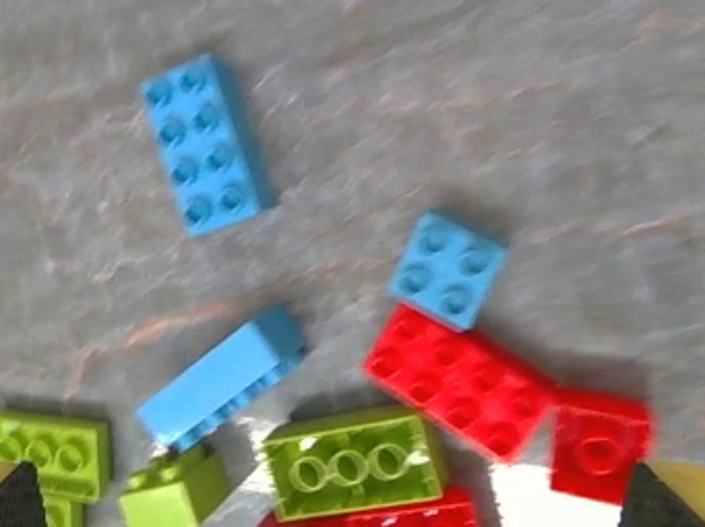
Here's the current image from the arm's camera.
If the photo is rotated 90 degrees clockwise, which ends up farther left: the tilted blue brick at pixel (x=220, y=375) or the green brick at pixel (x=354, y=463)?
A. the green brick
B. the tilted blue brick
A. the green brick
To pass between the small red square at pixel (x=602, y=445) and the small blue square at pixel (x=447, y=269) without going around either, which side of the small red square at pixel (x=602, y=445) should the fingers skim past, right or left?
A. left
B. right
A. left
If the robot collected items in top-down order as shown in the photo, which of the small red square at pixel (x=602, y=445) or the small blue square at pixel (x=447, y=269) would be collected later?
A. the small red square
B. the small blue square
A. the small red square
If the tilted blue brick at pixel (x=220, y=375) is struck on the side facing toward the green brick at pixel (x=354, y=463), which way does it get knocked from the camera's view, left or right?
A. left
B. right
A. left
Poking the small blue square at pixel (x=447, y=269) so it drifts toward the long blue brick at pixel (x=205, y=143): right or left side, as the camera sees it?
A. right
B. left
A. right
If you packed items into a bag while scanning the picture left to right, would the small red square at pixel (x=602, y=445) go in after the tilted blue brick at pixel (x=220, y=375)?
A. no
B. yes
B. yes
